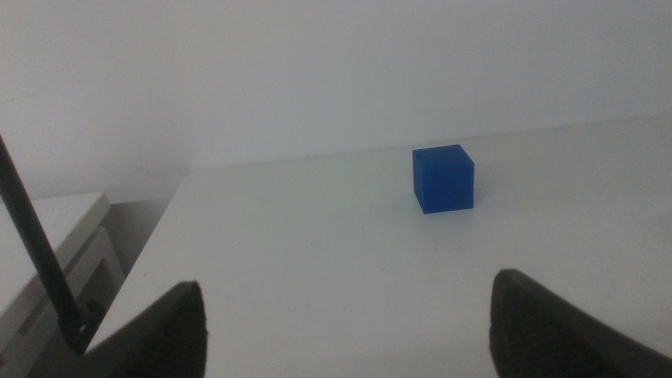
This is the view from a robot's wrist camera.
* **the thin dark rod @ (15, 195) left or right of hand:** left
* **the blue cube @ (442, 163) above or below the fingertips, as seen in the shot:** above
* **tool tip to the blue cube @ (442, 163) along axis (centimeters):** 35
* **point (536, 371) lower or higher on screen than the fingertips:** lower
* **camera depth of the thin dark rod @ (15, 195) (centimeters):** 42
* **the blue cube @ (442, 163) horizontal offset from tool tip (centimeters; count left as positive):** -10
